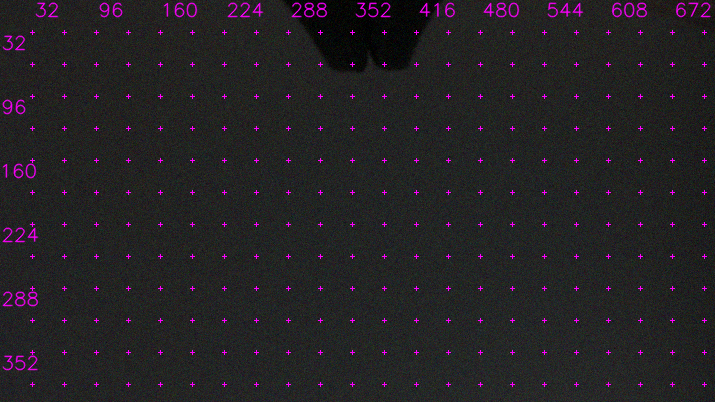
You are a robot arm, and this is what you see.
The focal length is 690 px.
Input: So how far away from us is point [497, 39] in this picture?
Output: around 745 mm
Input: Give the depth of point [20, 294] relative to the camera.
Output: around 520 mm
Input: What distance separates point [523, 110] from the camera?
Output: around 746 mm
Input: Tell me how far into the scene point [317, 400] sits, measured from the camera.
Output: around 600 mm
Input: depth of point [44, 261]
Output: around 529 mm
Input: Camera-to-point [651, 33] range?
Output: around 856 mm
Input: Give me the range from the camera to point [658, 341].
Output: around 790 mm
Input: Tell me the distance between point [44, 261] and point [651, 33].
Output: around 730 mm
